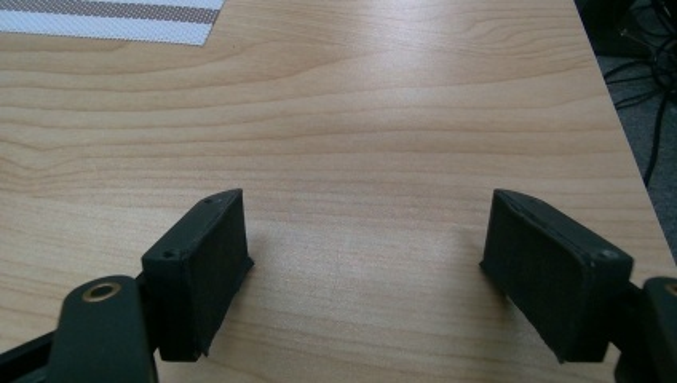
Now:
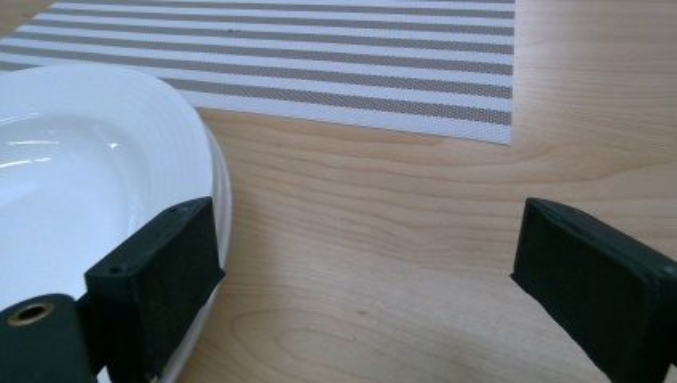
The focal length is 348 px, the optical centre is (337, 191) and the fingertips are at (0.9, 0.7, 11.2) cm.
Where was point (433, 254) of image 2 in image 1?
[53, 179]
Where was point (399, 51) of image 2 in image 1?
out of view
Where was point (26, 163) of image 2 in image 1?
out of view
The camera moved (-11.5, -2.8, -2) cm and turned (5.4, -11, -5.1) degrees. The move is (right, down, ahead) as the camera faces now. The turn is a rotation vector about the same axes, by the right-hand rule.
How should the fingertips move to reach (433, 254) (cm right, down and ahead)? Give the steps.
Same point in image 1: (53, 179)
Lens distortion: small
Corrected for the turn = (53, 179) rotated by (-5.4, 11, 5.1) degrees = (151, 192)
Shift in x = 151 - 433 = -282 px
Pixels from centre = 151 - 337 = -186 px
Depth = (focal length · move right - pixels from centre · move ahead) / shift = (348 · (-11.5) - (-186) · (-2)) / (-282) = (-4002 - 372) / (-282) = -4374 / (-282) = 15.5 cm
Right of the camera = (x - centre x) · depth / focal length = (433 - 337) · 15.5 / 348 = 4.3 cm
Down from the camera = (y - centre y) · depth / focal length = (254 - 191) · 15.5 / 348 = 2.8 cm
From the fingertips = (right, down, depth) - fingertips = (4.3, 2.8, 15.5) - (0.9, 0.7, 11.2) = (3.4, 2.1, 4.3) cm
Would the fingertips close on that exact spot? no
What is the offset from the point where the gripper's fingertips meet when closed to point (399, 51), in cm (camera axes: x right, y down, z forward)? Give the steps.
Same point in image 1: out of view, so can't triangulate
Estimated depth ≈ 24.3 cm
Right of the camera = (x - centre x) · depth / focal length = (399 - 337) · 24.3 / 348 = 4.3 cm
Down from the camera = (y - centre y) · depth / focal length = (51 - 191) · 24.3 / 348 = -9.8 cm
From the fingertips = (right, down, depth) - fingertips = (4.3, -9.8, 24.3) - (0.9, 0.7, 11.2) = (3.4, -10.5, 13.1) cm
Would the fingertips close on that exact spot? no
